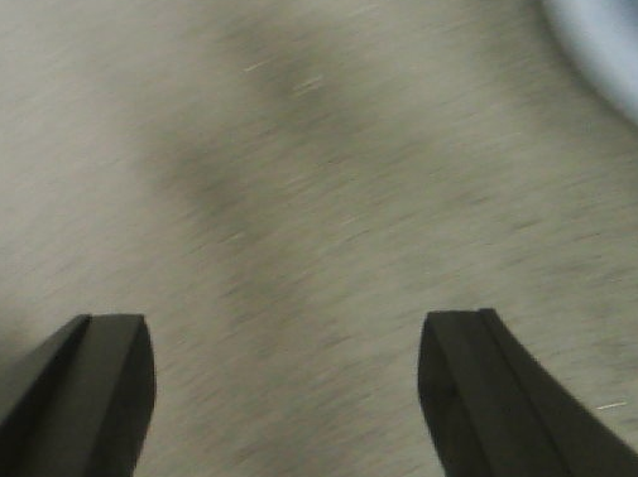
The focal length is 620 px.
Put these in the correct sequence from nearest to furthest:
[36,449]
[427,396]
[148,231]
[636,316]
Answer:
1. [36,449]
2. [427,396]
3. [636,316]
4. [148,231]

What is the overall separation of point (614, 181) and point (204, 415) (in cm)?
24.9

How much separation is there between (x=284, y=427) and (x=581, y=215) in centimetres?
18.7

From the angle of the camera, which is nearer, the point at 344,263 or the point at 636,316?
the point at 636,316

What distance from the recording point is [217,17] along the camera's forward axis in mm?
387

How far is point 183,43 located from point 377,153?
150 mm

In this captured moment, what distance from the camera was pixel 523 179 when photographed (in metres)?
0.321

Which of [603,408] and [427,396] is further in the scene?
[603,408]

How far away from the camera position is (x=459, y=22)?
34.1 centimetres

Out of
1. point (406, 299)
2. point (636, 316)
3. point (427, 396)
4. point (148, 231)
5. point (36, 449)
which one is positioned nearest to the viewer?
point (36, 449)

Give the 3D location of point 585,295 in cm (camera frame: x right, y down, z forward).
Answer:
(12.6, 2.7, 30.8)

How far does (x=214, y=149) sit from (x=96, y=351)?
290mm

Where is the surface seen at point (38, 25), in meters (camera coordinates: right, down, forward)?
(-0.200, -0.152, 0.429)

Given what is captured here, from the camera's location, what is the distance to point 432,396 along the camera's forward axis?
0.104 meters

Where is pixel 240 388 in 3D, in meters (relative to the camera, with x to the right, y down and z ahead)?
(-0.044, 0.084, 0.354)

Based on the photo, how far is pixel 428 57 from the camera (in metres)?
0.343

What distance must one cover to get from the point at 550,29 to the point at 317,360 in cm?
21.3

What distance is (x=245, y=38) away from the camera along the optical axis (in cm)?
37.9

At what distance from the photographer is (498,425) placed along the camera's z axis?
0.083m

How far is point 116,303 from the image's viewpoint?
1.259ft

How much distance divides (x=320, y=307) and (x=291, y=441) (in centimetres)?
7.2

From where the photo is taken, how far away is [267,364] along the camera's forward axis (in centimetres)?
35.1

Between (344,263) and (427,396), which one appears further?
(344,263)
